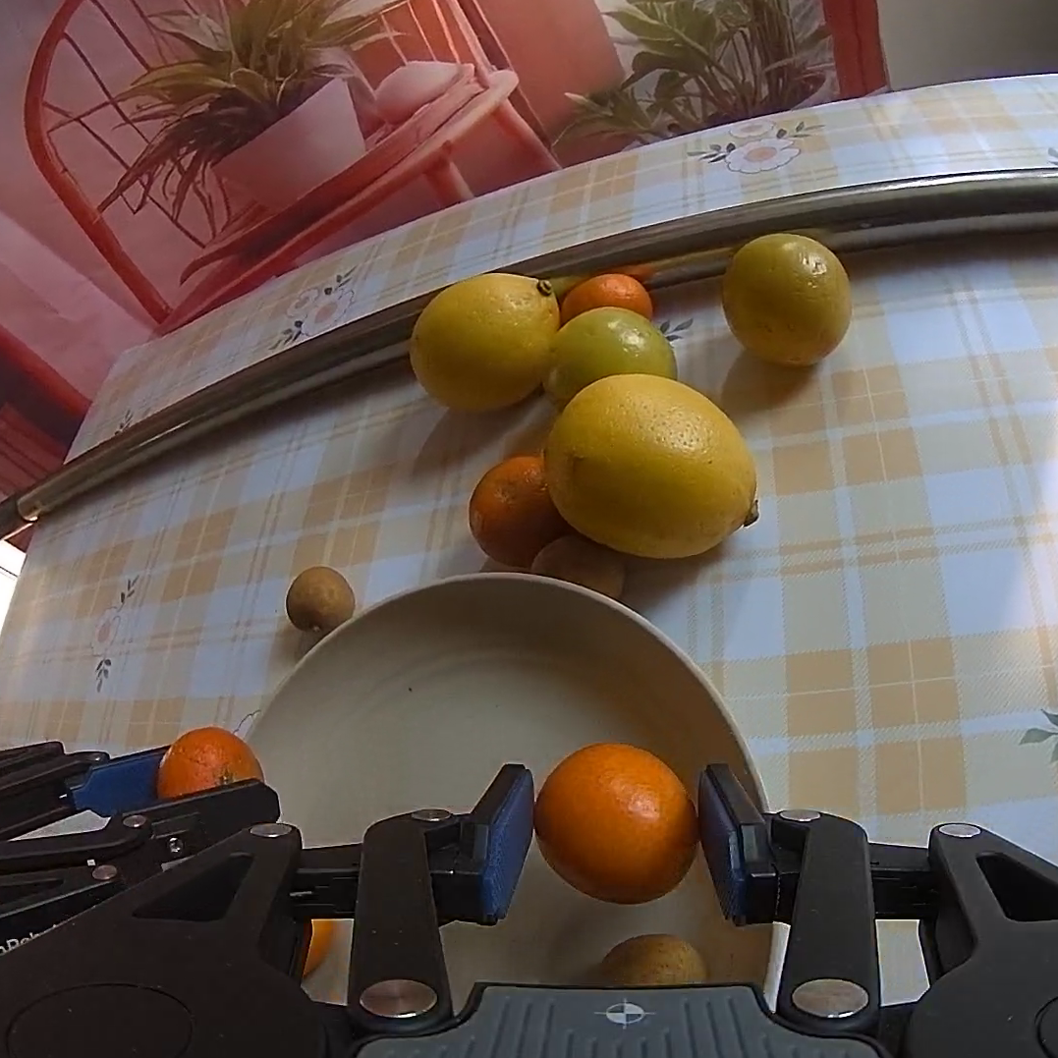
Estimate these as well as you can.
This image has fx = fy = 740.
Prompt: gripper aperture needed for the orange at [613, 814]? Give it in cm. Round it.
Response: 3 cm

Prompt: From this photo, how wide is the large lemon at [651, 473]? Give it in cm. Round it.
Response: 6 cm

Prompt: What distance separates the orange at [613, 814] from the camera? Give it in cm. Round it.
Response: 13 cm

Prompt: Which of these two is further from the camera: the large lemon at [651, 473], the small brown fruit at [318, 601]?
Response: the small brown fruit

